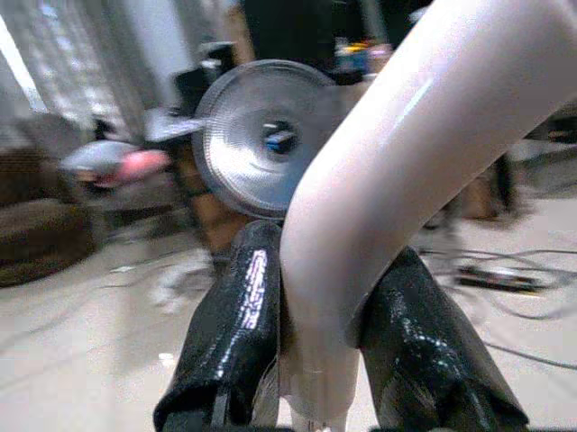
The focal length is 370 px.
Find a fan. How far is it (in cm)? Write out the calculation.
Position in the image: (271, 112)
Opposite edges: (219, 197), (298, 63)
Span in pixels = sqrt((298 - 219)**2 + (197 - 63)**2) = 156 px
Actual span ~ 40.6 cm
Distance = focal length * actual span / span in pixels = 370 * 40.6 / 156 = 96.3 cm
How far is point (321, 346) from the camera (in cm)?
7.4
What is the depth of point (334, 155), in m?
0.064
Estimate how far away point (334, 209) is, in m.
0.062
